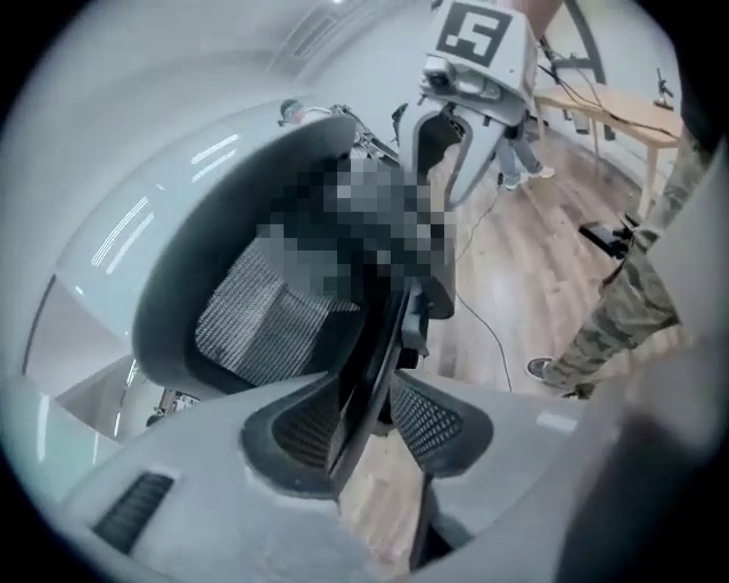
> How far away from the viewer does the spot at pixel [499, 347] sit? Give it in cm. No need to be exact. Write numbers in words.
Seventy-two centimetres.
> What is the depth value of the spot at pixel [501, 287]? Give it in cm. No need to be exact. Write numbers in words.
Eighty-seven centimetres.
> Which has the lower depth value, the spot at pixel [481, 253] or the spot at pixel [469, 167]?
The spot at pixel [469, 167].
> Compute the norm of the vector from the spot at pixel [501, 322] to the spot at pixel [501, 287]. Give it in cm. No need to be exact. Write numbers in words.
Twenty-three centimetres.
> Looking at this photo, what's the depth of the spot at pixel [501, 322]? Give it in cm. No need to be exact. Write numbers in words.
Seventy-eight centimetres.
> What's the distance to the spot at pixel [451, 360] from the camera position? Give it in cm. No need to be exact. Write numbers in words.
Eighty-five centimetres.
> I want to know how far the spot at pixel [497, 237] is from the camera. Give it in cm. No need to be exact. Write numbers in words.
One hundred five centimetres.
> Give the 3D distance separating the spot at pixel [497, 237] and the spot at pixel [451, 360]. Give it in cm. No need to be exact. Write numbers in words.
Ninety-four centimetres.
